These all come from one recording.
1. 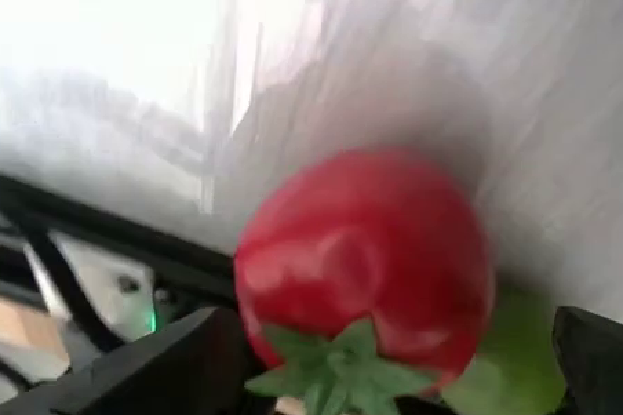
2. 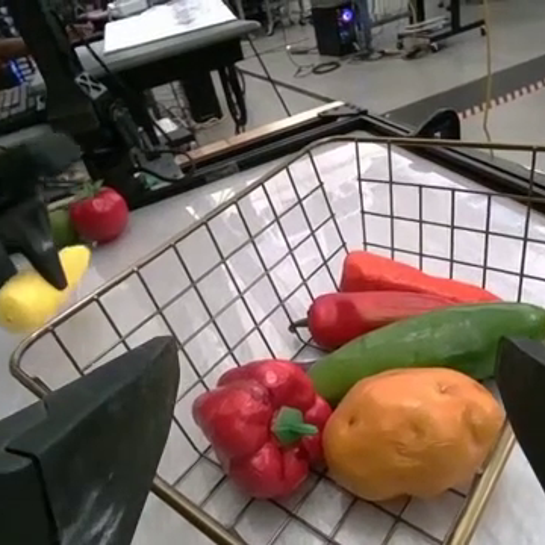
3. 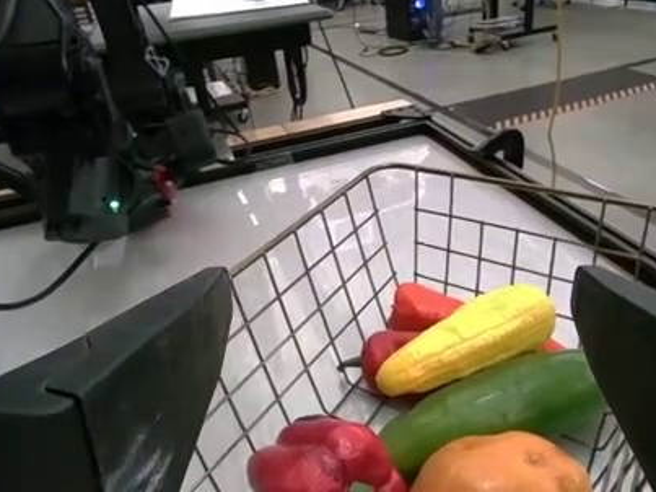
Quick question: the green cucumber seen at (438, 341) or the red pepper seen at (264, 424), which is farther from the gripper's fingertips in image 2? green cucumber
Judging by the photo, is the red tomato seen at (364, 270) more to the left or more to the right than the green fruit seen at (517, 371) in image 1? left
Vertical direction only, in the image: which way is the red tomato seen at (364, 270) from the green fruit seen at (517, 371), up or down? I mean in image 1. up
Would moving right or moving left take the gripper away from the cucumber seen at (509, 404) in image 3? left
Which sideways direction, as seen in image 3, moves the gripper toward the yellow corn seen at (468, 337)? right
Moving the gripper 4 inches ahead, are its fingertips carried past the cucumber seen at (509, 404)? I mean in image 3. no
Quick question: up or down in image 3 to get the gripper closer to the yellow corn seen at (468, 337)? down
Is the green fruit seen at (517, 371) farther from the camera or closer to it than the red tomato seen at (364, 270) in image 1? farther
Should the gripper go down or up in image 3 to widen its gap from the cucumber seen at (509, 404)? up
